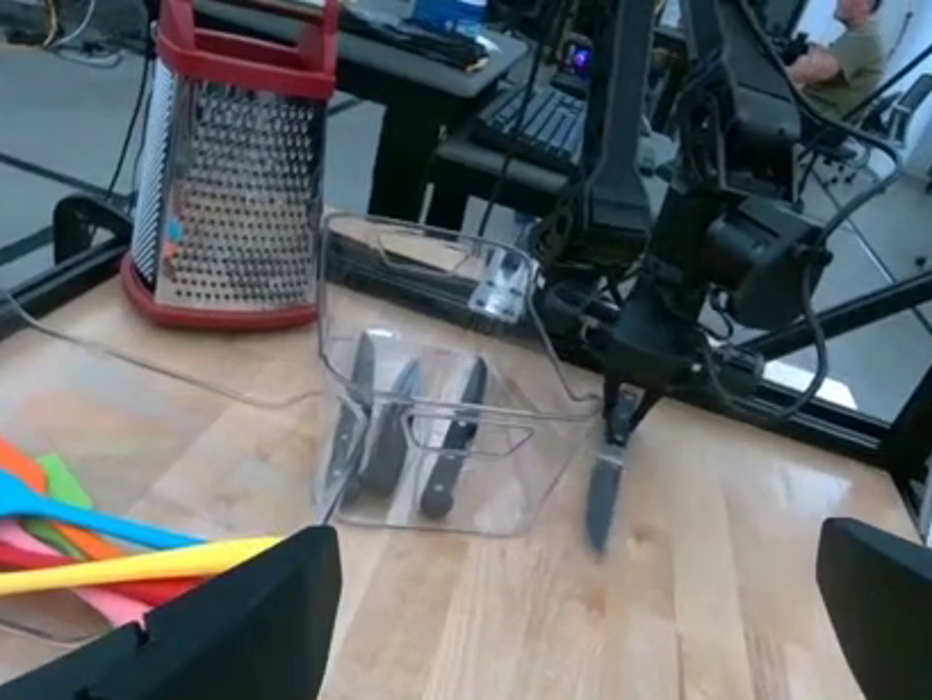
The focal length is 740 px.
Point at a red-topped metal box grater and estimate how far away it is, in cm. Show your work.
Pixel: (217, 270)
Edge pixels: (144, 154), (321, 168)
Span in pixels = √((321 - 144)² + (168 - 154)²) = 178 px
Physical span ≈ 12.4 cm
Distance = focal length × physical span / span in pixels = 740 × 12.4 / 178 = 51.6 cm
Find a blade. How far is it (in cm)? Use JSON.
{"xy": [607, 468], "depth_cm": 54.7}
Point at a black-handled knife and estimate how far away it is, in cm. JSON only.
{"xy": [436, 502], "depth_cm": 44.9}
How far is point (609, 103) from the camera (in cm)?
61.8
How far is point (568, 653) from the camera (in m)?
0.421
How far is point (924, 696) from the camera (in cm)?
8.3
